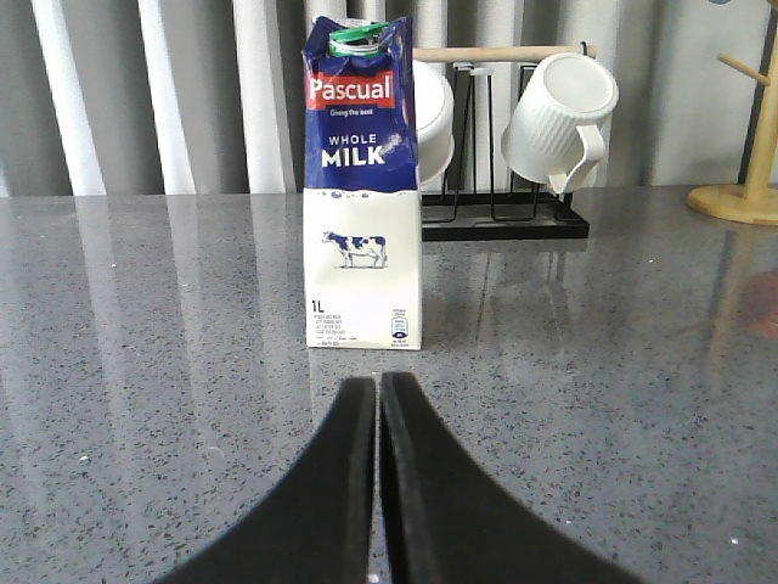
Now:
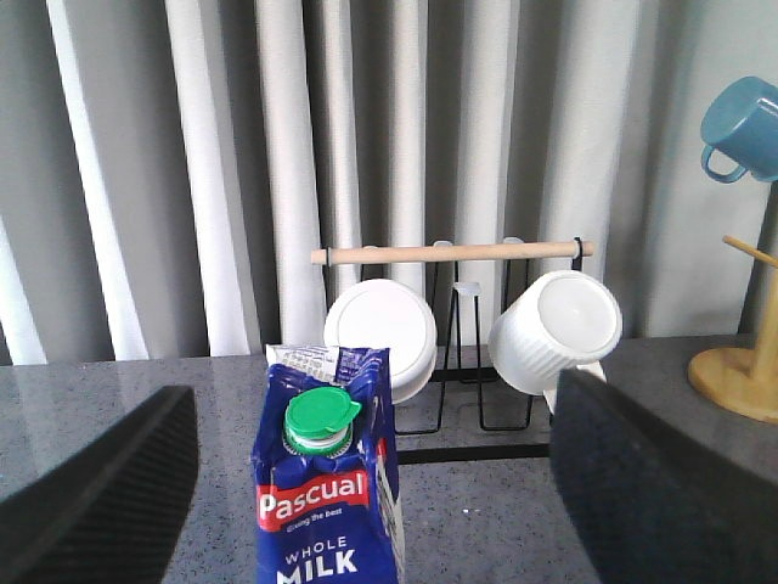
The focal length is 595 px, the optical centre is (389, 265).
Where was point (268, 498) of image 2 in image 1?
[316, 81]
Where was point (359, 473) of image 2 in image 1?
[387, 76]
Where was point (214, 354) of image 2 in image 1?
[253, 191]
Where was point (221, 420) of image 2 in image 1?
[262, 222]
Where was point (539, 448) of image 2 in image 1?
[544, 228]
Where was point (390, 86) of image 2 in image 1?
out of view
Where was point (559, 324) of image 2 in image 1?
[562, 92]
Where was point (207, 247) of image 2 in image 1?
[249, 83]
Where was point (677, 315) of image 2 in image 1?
[680, 163]
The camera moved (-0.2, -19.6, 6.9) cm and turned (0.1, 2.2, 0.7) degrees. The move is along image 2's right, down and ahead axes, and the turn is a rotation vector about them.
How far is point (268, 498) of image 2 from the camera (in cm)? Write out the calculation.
Same point in image 1: (316, 81)
Lens distortion: small
Without the rotation = (316, 81) rotated by (-0.1, -2.2, -0.7) degrees = (290, 82)
Shift in y = 82 − 498 = -416 px
Pixels from centre = 82 − 265 = -183 px
Depth = (focal length × move down − pixels from centre × move ahead) / shift = (595 × (-19.6) − (-183) × 6.9) / (-416) = (-11662 − (-1262.7)) / (-416) = -10399.3 / (-416) = 25.0 cm
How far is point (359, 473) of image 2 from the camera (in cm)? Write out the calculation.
Same point in image 1: (387, 76)
Lens distortion: small
Without the rotation = (387, 76) rotated by (-0.1, -2.2, -0.7) degrees = (362, 77)
Shift in y = 77 − 473 = -396 px
Pixels from centre = 77 − 265 = -188 px
Depth = (focal length × move down − pixels from centre × move ahead) / shift = (595 × (-19.6) − (-188) × 6.9) / (-396) = (-11662 − (-1297.2)) / (-396) = -10364.8 / (-396) = 26.2 cm
